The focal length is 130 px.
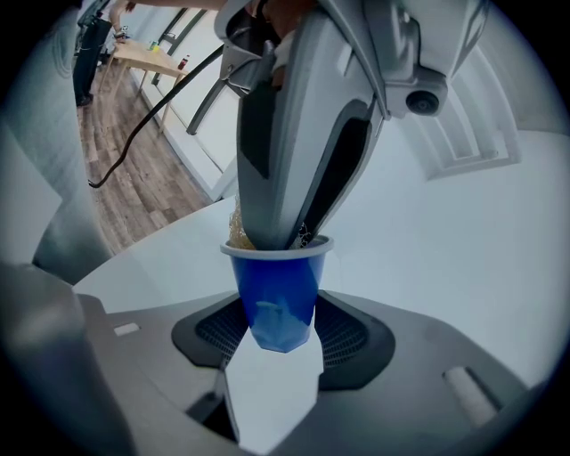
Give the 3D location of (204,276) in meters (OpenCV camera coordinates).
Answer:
(-0.144, 0.097, 0.214)

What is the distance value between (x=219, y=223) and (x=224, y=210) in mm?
47

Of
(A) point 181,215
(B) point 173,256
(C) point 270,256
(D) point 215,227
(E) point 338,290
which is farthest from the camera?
(A) point 181,215

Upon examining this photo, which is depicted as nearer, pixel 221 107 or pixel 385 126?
pixel 385 126

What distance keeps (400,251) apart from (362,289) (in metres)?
0.25

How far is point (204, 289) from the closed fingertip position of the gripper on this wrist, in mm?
174

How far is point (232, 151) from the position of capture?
49.79 inches

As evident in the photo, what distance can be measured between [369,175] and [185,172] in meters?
1.65

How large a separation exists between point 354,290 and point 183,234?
2.198 feet

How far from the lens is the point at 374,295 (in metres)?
0.45

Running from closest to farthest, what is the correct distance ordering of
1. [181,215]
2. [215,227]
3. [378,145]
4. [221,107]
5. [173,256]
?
[173,256] → [215,227] → [378,145] → [181,215] → [221,107]

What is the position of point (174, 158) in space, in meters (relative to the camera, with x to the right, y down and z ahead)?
(-1.170, -0.701, 1.110)

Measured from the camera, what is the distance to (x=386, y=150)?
28.28 inches

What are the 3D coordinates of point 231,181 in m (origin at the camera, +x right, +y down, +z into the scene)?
(-0.447, -0.361, 1.073)

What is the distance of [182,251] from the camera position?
0.20m

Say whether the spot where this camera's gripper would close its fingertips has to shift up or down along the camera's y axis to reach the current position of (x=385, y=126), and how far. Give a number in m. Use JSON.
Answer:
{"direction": "up", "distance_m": 0.714}

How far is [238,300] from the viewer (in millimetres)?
77

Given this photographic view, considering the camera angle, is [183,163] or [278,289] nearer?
[278,289]

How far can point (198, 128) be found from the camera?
50.49 inches

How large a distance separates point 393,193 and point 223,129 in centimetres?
170.0

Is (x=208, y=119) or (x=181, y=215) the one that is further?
(x=208, y=119)

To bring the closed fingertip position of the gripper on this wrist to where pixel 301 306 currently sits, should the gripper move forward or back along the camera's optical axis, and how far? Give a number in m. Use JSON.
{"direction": "back", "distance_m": 0.035}

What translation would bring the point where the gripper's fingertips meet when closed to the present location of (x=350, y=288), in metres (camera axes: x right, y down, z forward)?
(0.327, 0.256, 0.457)

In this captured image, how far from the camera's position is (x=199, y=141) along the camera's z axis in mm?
1335

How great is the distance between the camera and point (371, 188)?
0.85 metres

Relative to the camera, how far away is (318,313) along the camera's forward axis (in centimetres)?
8.0

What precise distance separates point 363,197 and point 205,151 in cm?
172.2
